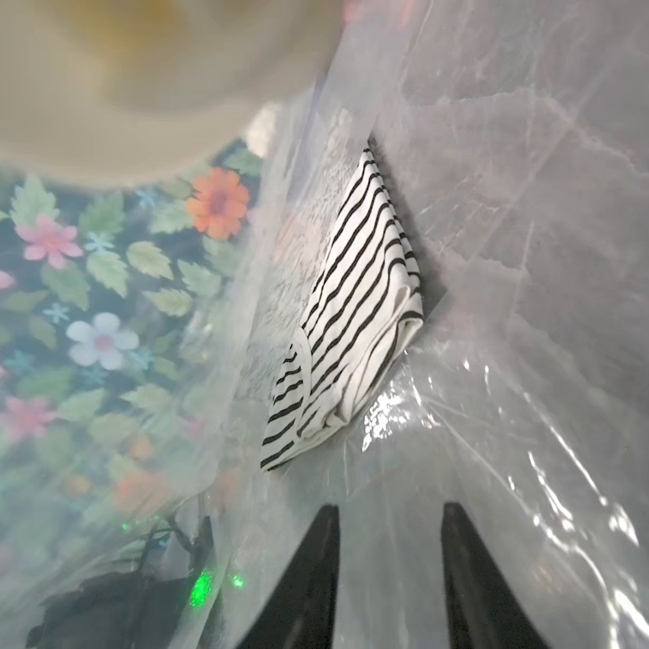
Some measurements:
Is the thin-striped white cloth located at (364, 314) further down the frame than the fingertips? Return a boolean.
False
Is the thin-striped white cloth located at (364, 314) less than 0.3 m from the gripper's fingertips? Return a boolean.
True
